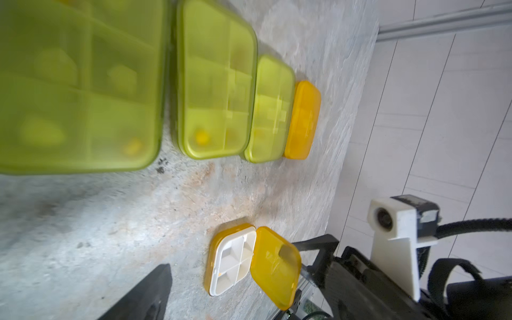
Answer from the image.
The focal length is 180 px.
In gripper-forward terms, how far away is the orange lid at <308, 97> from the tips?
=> Around 17.9 cm.
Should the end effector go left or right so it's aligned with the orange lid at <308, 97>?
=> Right.
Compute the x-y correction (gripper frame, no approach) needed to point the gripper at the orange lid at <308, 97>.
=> Right 7.6 cm; up 6.1 cm.
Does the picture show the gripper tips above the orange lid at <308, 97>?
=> No.
